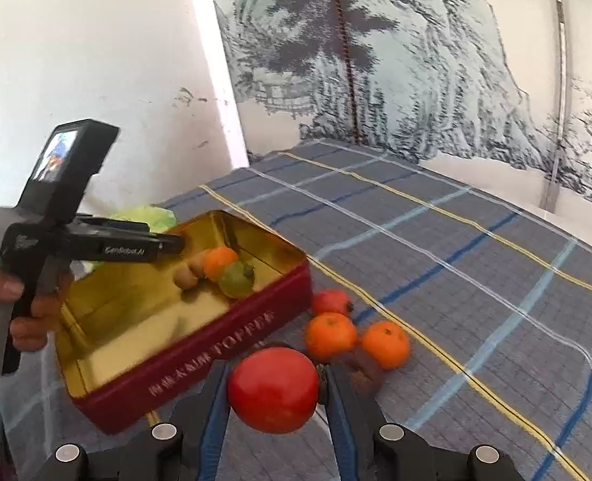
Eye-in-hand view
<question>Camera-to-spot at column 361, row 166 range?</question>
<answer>62.5 centimetres.</answer>
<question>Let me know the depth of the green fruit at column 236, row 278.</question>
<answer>31.2 centimetres.</answer>
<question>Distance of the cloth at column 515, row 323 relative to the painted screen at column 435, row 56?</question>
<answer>56.6 centimetres.</answer>
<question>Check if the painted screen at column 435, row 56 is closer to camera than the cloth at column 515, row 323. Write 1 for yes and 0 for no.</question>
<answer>0</answer>
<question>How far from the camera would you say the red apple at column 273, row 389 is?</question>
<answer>9.9 centimetres.</answer>
